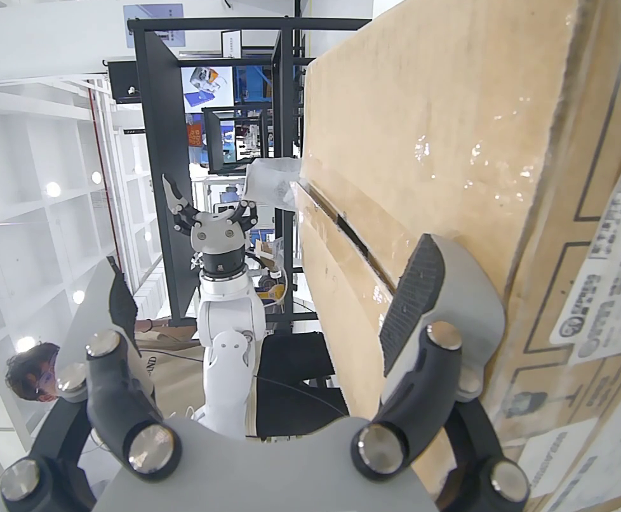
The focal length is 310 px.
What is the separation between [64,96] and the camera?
3.738 metres

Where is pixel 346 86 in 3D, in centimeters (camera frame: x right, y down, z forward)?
(2.2, -10.2, 18.3)

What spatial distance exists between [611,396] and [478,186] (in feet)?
0.278

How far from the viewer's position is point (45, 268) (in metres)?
3.689

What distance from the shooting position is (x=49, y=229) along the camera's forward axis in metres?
3.754

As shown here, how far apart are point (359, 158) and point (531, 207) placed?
4.39 inches

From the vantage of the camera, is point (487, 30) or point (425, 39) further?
point (425, 39)

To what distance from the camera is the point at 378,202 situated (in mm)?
152

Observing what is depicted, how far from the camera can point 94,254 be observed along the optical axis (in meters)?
4.547

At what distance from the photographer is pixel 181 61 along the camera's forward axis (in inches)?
34.68

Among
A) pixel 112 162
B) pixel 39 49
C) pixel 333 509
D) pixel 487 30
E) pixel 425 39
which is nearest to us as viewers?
pixel 333 509

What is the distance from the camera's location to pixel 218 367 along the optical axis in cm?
43.3

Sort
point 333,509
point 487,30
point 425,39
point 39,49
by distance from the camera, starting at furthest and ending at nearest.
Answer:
point 39,49 → point 425,39 → point 487,30 → point 333,509

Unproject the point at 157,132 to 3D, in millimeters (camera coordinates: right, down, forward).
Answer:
(-382, -296, 711)

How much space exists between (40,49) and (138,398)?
14.984ft

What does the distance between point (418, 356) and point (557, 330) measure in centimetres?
4.1

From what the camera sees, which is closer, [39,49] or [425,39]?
[425,39]

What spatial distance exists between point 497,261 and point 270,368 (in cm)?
95.4

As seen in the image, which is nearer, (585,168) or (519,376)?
(585,168)

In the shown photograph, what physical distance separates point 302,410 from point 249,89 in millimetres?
3486

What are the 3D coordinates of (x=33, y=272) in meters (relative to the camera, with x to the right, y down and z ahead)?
(-3.443, 0.250, 3.525)

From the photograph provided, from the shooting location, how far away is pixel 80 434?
0.069 meters

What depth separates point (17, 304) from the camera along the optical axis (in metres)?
3.280
